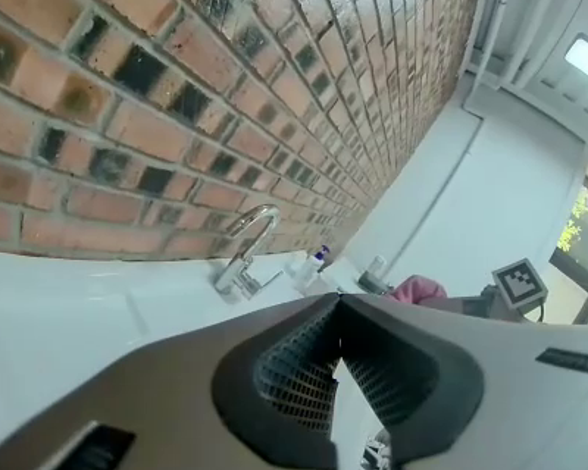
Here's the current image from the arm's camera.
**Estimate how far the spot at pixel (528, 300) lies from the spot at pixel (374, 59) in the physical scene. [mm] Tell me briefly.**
The spot at pixel (374, 59) and the spot at pixel (528, 300) are 599 millimetres apart.

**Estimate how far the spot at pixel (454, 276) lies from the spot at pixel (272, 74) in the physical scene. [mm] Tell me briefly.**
The spot at pixel (272, 74) and the spot at pixel (454, 276) are 1773 millimetres apart.

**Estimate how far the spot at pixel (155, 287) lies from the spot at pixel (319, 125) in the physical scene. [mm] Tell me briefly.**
The spot at pixel (319, 125) and the spot at pixel (155, 287) are 491 millimetres apart.

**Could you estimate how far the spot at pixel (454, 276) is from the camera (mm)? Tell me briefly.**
The z-distance from the camera to the spot at pixel (454, 276) is 1422 millimetres.

